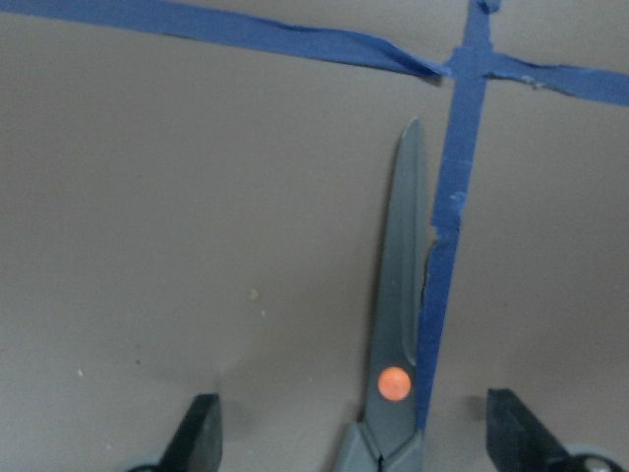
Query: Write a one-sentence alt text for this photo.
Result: A pair of closed scissors with an orange pivot lies beside blue tape on a grey surface, with dark gripper fingers at the lower edge.
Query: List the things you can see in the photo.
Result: scissors, blue tape, grey surface, gripper fingers
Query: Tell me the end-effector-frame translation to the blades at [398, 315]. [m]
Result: Go 0.014m to the right, 0.035m up and 0.015m back.
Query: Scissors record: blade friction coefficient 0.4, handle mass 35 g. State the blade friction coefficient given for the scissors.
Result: 0.4
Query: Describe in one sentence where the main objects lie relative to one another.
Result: The scissors lie on the grey surface next to a strip of blue tape.
